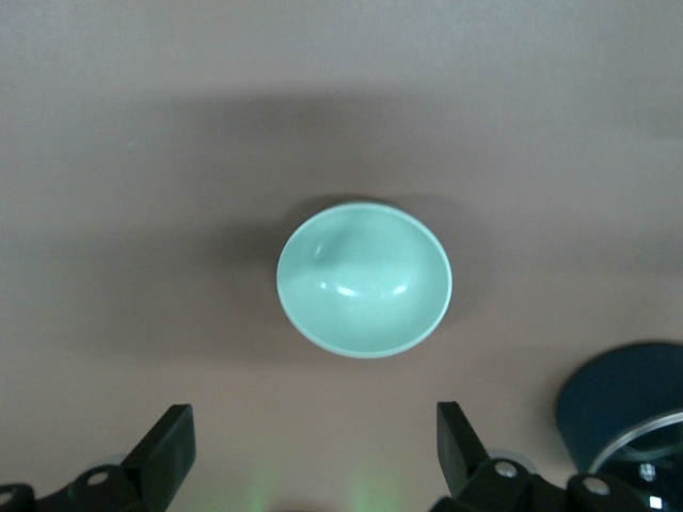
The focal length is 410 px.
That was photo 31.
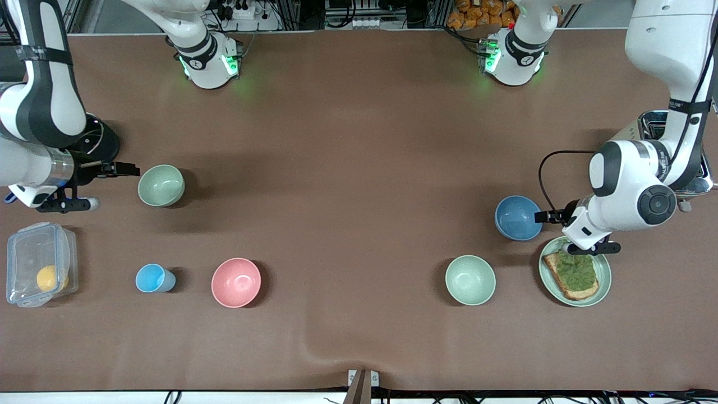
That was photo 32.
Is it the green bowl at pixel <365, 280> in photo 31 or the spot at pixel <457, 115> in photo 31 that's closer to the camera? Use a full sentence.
The nearer to the camera, of the green bowl at pixel <365, 280> in photo 31 and the spot at pixel <457, 115> in photo 31, is the spot at pixel <457, 115> in photo 31.
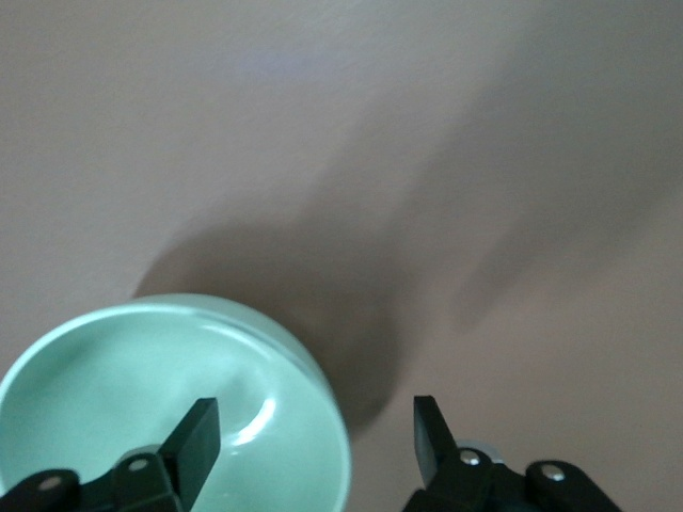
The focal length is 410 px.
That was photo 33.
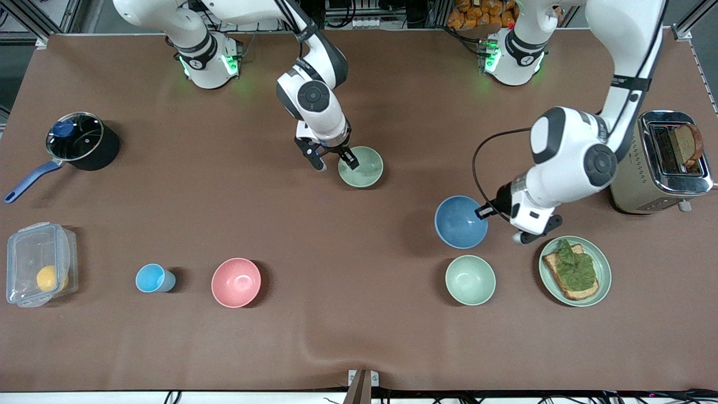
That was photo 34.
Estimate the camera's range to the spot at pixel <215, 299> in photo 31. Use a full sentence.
Looking through the camera, the spot at pixel <215, 299> in photo 31 is about 40.1 centimetres away.
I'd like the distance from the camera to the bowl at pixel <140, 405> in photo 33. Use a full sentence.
The bowl at pixel <140, 405> in photo 33 appears at a camera distance of 18.8 centimetres.
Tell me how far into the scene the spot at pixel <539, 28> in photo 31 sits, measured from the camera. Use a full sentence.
Seen from the camera, the spot at pixel <539, 28> in photo 31 lies at a depth of 27.3 centimetres.
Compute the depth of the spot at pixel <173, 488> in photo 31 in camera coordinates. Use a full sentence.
Along the camera's viewing axis, the spot at pixel <173, 488> in photo 31 is 13.1 centimetres out.
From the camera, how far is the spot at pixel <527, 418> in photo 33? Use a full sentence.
The spot at pixel <527, 418> in photo 33 sits 21.1 centimetres from the camera.
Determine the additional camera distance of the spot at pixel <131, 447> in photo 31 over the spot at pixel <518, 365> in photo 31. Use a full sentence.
The distance from the camera to the spot at pixel <131, 447> in photo 31 exceeds that to the spot at pixel <518, 365> in photo 31 by 11.4 centimetres.
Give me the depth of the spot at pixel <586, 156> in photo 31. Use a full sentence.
The distance between the lens and the spot at pixel <586, 156> in photo 31 is 30.7 centimetres.
